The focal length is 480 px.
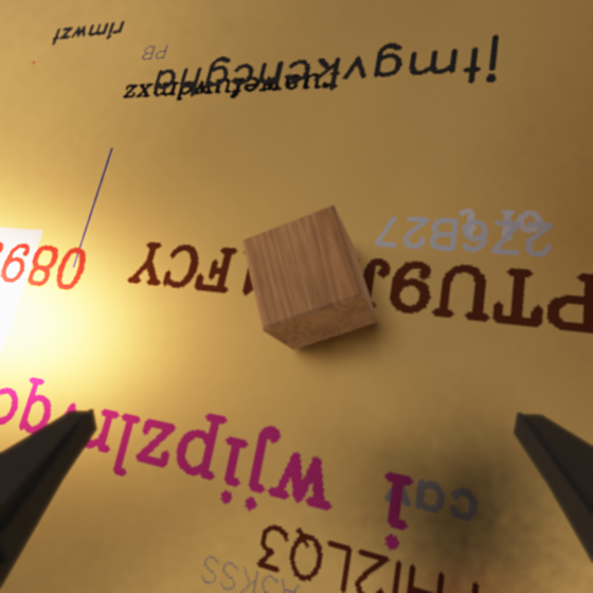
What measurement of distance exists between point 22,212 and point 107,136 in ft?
0.227

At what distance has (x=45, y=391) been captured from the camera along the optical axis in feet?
0.806

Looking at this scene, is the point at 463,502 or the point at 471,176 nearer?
the point at 463,502

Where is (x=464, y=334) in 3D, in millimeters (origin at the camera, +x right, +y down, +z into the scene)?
(67, 15, 193)

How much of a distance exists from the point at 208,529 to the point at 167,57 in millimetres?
263

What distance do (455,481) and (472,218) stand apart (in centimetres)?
10.7

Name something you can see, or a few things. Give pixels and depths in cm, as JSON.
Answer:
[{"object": "block", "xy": [308, 280], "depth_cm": 17.7}]

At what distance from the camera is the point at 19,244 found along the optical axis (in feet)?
0.927

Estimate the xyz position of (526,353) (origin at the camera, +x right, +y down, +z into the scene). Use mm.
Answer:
(88, 22, 184)

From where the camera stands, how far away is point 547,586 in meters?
0.161

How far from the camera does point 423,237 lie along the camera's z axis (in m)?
0.210

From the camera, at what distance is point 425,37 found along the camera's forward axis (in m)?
0.240

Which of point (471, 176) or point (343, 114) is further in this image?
point (343, 114)

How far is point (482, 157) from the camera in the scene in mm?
212

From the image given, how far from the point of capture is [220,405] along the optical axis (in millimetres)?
215

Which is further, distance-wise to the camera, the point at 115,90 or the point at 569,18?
the point at 115,90

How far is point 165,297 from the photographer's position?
24.1cm

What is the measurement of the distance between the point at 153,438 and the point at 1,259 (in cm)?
15.3
